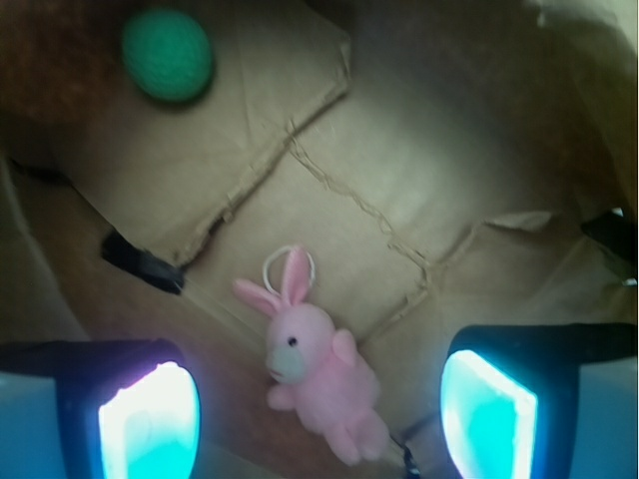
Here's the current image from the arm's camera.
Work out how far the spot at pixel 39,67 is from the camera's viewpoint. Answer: about 138 millimeters
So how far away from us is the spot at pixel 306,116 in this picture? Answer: about 169 millimeters
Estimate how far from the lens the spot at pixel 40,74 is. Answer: about 141 millimeters
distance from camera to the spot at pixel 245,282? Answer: about 172 millimeters
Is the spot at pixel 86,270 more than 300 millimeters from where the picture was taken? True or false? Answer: false
